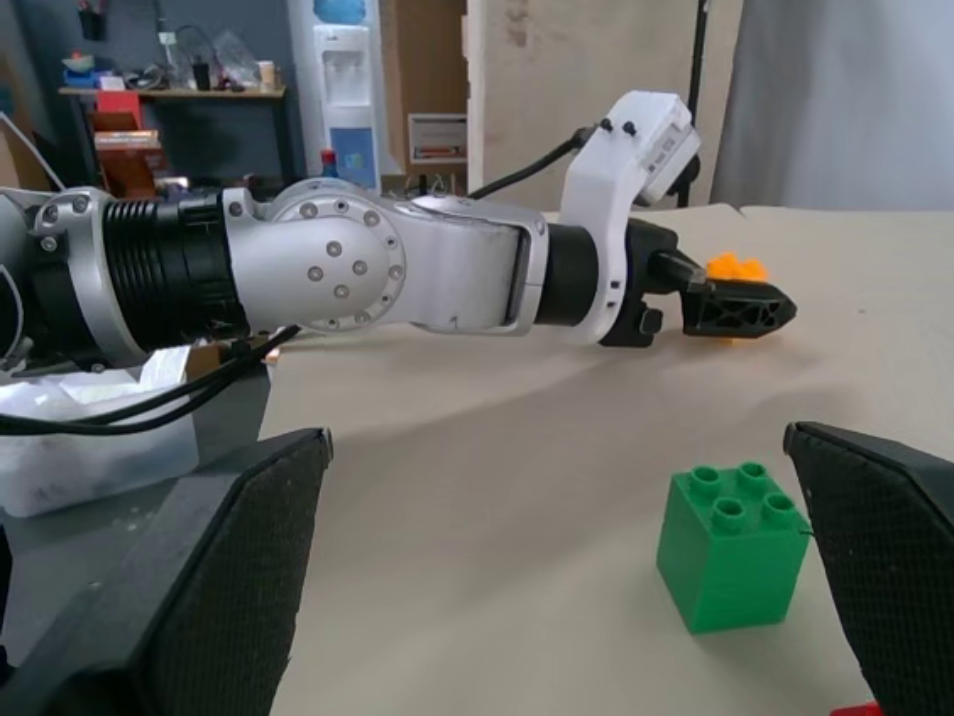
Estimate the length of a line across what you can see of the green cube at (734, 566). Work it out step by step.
Physical span ≈ 4.9 cm
Opposite edges: (727, 467), (739, 627)
Span in pixels = √((739 − 727)² + (627 − 467)²) = 160 px
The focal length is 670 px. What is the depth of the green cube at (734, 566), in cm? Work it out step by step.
Distance from the camera = focal length × physical span / span in pixels = 670 × 4.9 / 160 = 20.5 cm
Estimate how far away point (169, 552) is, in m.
0.063
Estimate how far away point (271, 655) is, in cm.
7.7
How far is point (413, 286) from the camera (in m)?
0.275
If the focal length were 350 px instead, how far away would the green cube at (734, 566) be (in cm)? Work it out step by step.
Distance from the camera = focal length × physical span / span in pixels = 350 × 4.9 / 160 = 10.7 cm
